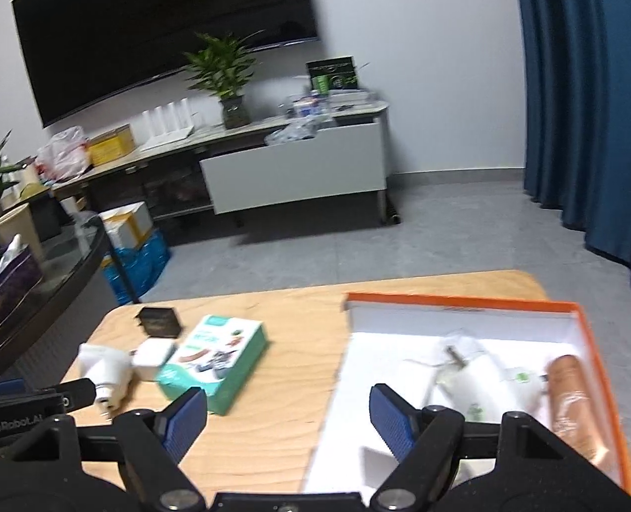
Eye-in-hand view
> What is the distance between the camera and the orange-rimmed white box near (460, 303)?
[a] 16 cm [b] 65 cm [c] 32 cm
c
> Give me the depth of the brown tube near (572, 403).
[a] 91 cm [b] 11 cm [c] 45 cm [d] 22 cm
d
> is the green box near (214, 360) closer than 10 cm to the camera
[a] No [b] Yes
a
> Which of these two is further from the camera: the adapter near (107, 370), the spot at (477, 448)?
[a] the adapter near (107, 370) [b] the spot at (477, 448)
a
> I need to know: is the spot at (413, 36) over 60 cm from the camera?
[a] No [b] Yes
b
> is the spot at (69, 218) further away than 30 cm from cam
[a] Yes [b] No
a
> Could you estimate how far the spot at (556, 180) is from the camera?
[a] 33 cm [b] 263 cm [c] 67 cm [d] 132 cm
d
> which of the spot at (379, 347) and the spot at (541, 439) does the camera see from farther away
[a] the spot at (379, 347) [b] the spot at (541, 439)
a
